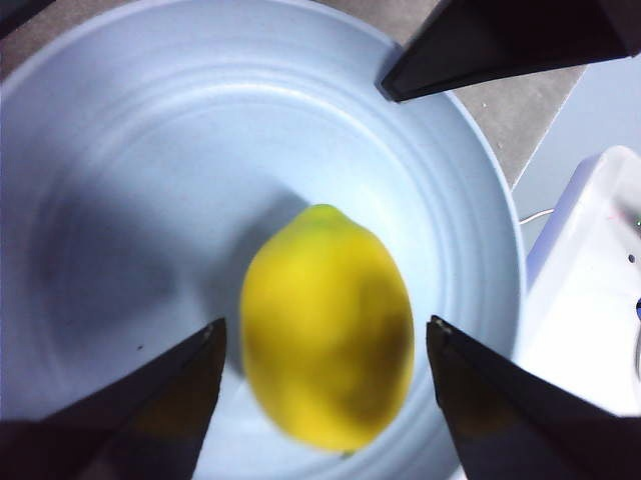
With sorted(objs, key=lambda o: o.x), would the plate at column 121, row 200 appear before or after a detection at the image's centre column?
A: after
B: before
B
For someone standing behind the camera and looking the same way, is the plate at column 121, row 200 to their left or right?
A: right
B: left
B
